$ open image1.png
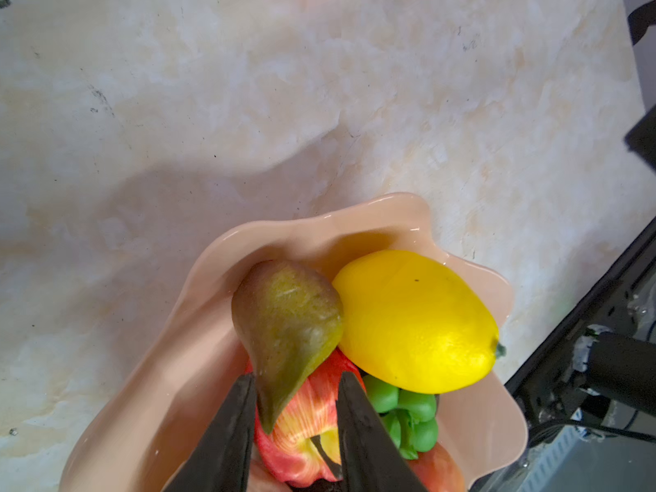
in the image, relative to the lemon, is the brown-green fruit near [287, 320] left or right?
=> left
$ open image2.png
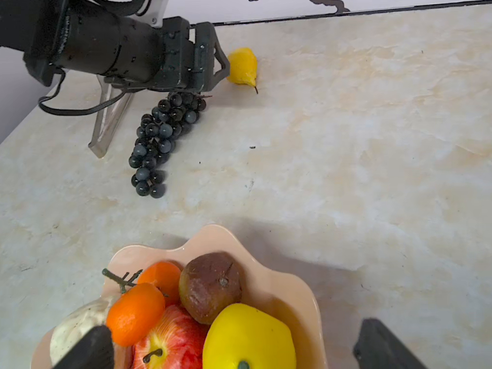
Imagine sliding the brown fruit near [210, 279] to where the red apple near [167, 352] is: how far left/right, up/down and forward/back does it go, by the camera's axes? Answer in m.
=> left 0.030; down 0.044; back 0.018
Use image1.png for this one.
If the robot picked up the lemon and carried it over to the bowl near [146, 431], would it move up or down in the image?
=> down
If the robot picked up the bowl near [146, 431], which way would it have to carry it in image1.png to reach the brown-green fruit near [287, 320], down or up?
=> up
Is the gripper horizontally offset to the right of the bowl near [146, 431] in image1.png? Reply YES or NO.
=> YES
